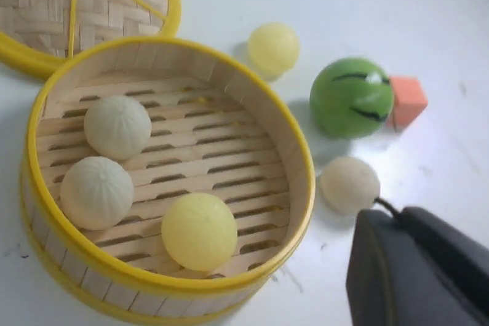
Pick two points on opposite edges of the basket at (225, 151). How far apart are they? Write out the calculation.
Real span ≈ 21.0 cm
Edges: (23, 159), (312, 206)
Span in pixels = √((312 - 23)² + (206 - 159)²) = 293 px
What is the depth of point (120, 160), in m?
0.434
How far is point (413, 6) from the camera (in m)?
0.727
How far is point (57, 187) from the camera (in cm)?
40.6
